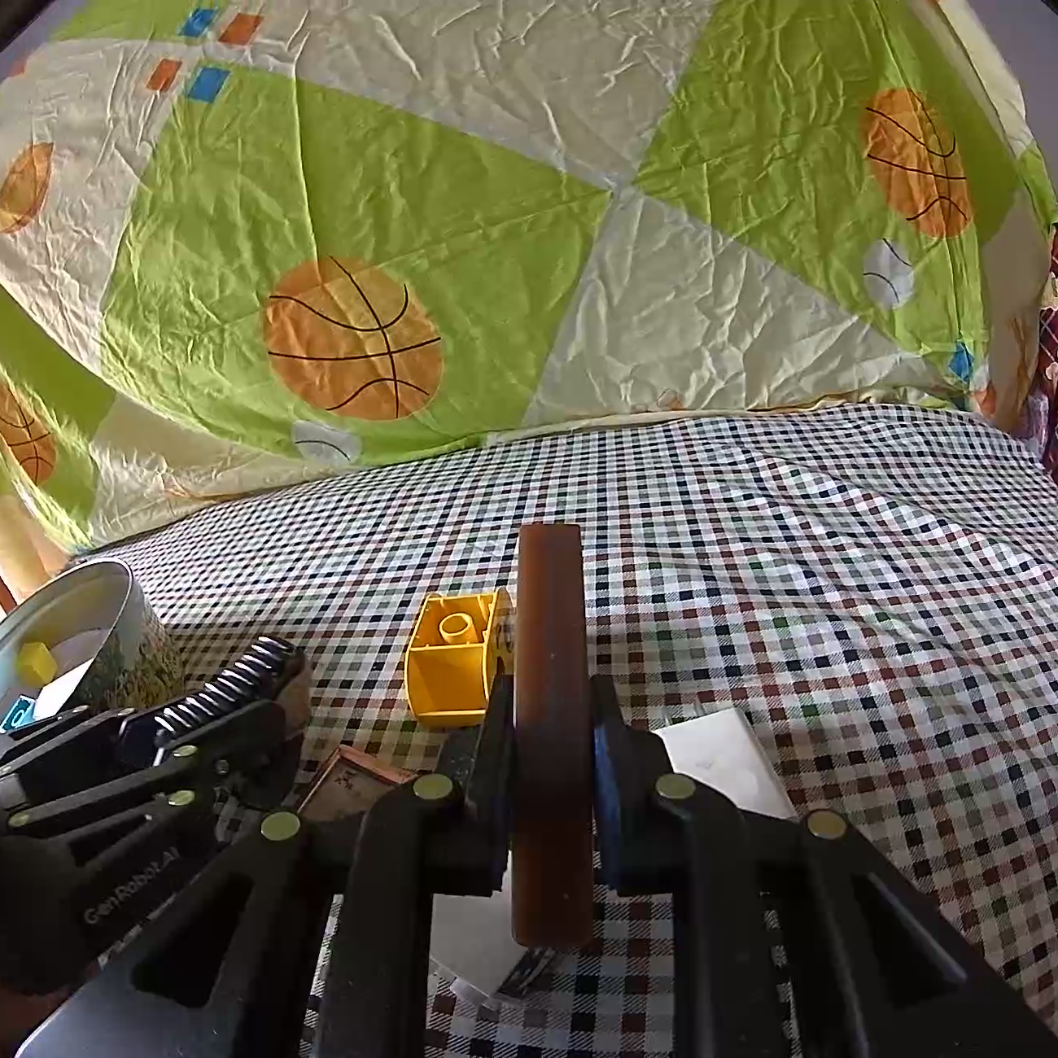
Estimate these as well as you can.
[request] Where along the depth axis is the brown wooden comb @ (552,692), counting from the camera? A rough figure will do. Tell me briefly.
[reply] Approximately 10 centimetres.
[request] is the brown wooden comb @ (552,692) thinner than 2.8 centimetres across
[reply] Yes.
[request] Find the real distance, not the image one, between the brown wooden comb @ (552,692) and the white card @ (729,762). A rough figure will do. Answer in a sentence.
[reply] That's roughly 8 centimetres.
